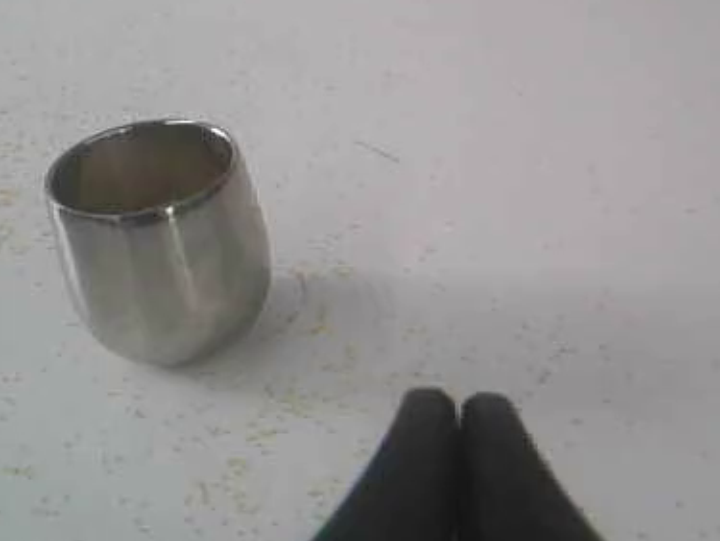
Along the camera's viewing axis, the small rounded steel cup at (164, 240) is 0.333 m out.
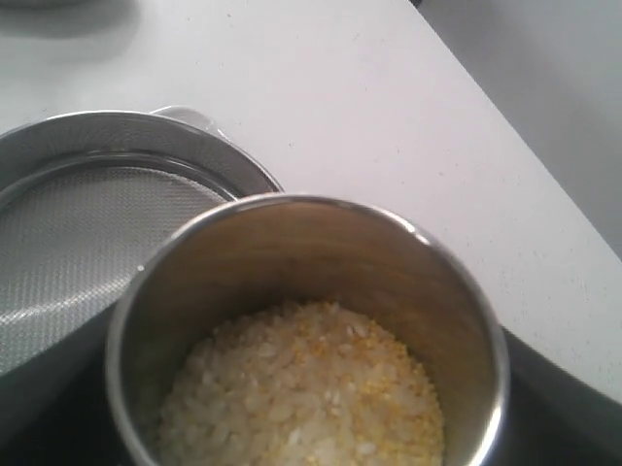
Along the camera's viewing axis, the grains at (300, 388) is 0.110 m out.
